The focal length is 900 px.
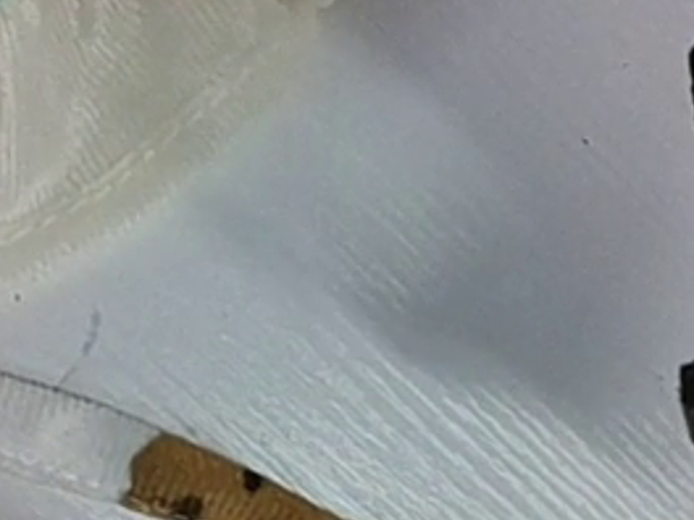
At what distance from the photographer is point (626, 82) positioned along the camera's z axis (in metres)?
0.16

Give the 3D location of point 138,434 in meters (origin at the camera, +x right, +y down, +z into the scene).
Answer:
(-0.030, 0.024, 0.122)

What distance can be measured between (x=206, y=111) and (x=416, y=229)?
0.04m

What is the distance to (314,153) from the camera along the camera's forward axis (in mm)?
138

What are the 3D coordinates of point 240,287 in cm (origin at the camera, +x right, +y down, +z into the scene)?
(-1.6, 0.4, 13.0)

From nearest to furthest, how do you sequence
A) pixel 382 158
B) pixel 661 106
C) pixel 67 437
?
pixel 67 437, pixel 382 158, pixel 661 106

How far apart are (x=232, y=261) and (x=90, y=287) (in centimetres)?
2.1

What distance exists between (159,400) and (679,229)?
0.322ft

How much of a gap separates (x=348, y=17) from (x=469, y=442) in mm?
71

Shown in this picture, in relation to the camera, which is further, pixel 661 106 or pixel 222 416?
pixel 661 106

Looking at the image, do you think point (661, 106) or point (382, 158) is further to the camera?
point (661, 106)

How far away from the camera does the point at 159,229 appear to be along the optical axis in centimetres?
12.8

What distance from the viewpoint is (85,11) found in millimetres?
115

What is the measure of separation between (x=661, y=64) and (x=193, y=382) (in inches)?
4.19

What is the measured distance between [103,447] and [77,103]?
4.7 centimetres

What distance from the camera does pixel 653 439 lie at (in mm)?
149

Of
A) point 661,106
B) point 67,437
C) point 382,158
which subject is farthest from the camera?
point 661,106

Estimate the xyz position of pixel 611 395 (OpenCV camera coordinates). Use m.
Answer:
(0.045, 0.023, 0.148)

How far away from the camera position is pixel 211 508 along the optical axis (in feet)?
0.40

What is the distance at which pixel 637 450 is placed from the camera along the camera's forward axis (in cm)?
14.8

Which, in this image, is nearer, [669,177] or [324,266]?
[324,266]

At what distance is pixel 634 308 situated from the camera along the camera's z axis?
0.500 ft

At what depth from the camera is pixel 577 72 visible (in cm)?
15.7
